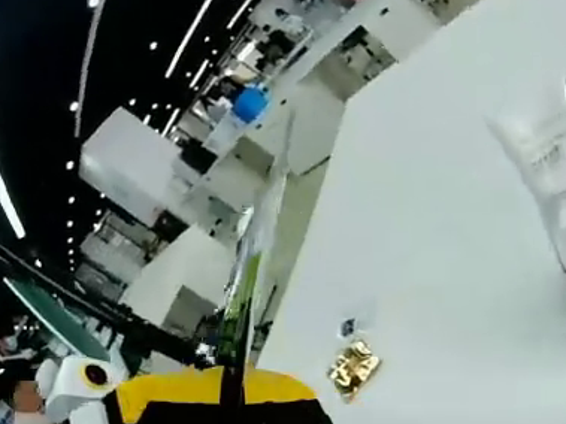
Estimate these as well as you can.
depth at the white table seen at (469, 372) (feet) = 0.7
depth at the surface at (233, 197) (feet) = 12.7
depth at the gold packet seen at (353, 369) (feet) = 1.1
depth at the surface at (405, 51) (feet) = 6.1
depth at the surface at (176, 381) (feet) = 0.3
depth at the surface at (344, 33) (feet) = 6.8
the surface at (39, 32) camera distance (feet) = 5.9
